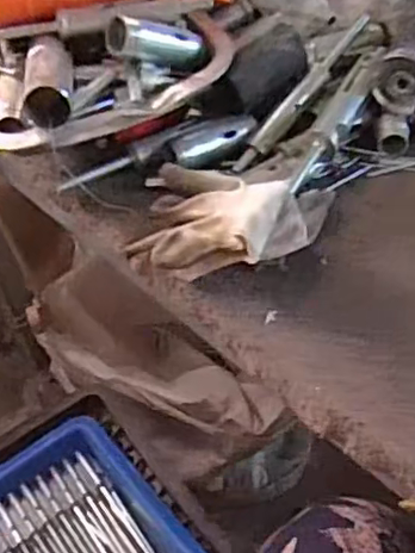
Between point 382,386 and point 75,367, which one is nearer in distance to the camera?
point 382,386

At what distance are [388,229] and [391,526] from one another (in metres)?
0.193

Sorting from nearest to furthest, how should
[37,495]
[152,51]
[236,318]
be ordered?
[236,318], [152,51], [37,495]

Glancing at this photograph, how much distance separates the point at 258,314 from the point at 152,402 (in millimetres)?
412

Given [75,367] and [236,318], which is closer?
[236,318]

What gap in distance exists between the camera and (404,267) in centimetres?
43.2

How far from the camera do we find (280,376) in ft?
1.265

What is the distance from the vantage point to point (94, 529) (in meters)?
0.579

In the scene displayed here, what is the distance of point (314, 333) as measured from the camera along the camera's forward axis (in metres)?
0.395

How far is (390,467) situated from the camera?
34.8 cm

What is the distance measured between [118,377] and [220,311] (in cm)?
42.4

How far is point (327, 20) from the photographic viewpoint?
559 mm

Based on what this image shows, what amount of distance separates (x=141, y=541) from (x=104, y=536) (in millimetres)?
32

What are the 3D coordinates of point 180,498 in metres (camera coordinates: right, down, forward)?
(-0.027, 0.224, 0.680)

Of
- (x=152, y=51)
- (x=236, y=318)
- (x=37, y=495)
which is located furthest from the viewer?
(x=37, y=495)

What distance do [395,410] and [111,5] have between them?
0.331 m

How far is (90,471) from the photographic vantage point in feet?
1.954

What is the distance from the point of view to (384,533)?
1.317 ft

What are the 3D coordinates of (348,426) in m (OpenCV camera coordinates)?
(0.076, 0.080, 0.360)

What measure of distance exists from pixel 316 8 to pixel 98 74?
0.182 metres

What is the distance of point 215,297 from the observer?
42.2 cm

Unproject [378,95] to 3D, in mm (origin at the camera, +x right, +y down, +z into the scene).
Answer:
(121, -126, 499)

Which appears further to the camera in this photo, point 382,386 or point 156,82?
point 156,82
